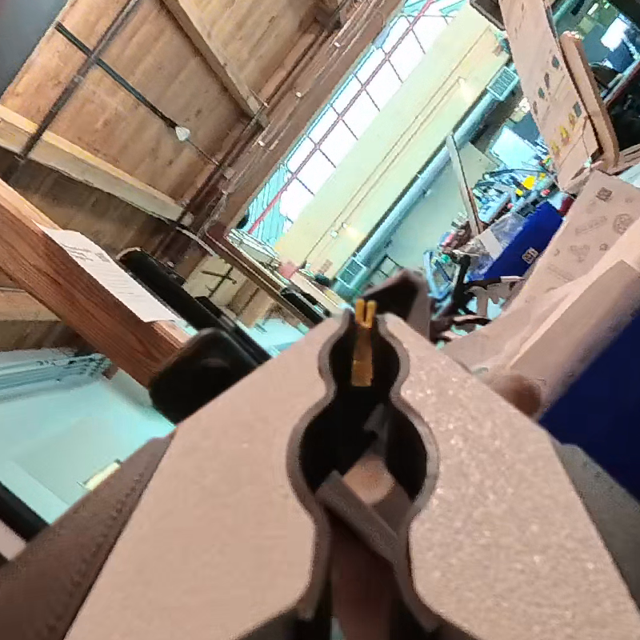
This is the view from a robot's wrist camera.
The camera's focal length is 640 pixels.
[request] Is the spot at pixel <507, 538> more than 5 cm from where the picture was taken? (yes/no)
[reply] yes
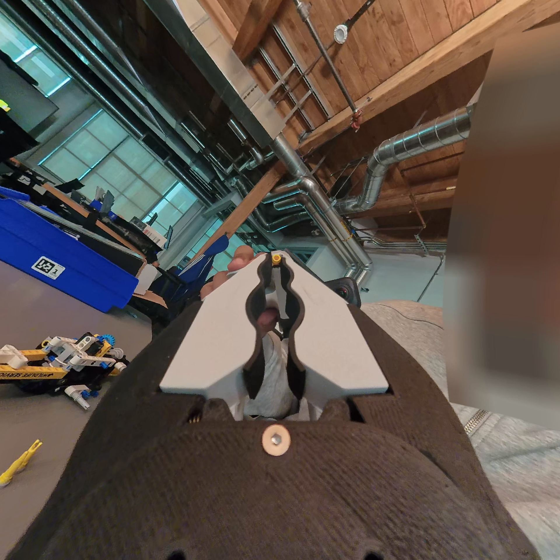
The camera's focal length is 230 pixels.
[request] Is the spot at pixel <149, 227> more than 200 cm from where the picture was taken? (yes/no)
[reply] yes
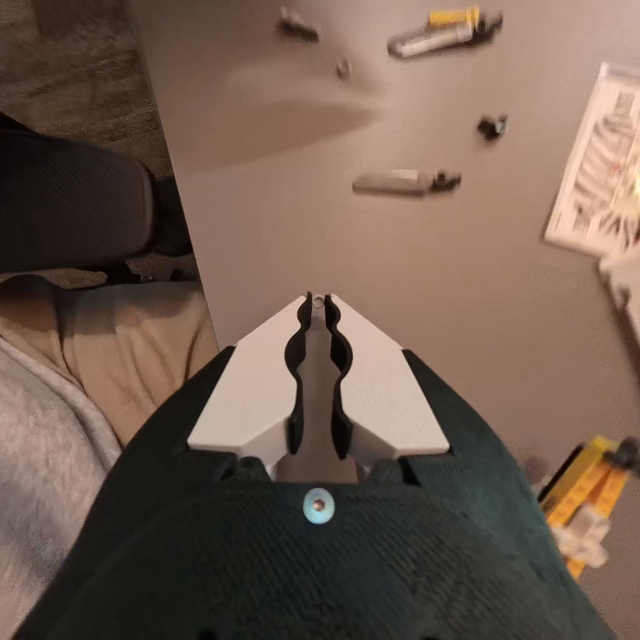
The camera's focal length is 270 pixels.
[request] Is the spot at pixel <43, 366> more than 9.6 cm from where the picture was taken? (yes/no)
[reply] yes
